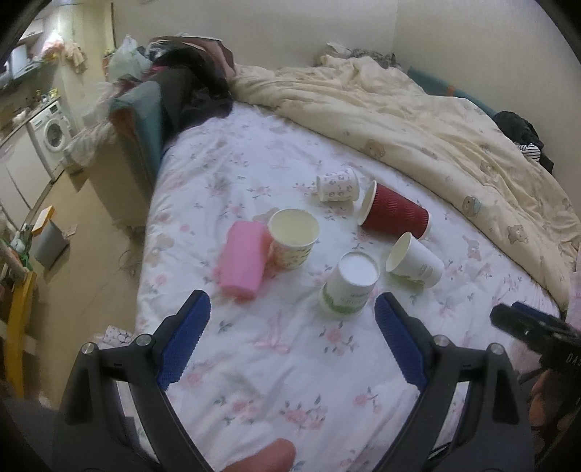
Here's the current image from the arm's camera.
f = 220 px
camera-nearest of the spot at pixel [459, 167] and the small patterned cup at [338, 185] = The small patterned cup at [338, 185]
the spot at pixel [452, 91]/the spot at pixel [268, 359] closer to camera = The spot at pixel [268, 359]
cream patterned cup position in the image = [292, 241]
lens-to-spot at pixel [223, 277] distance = 274 mm
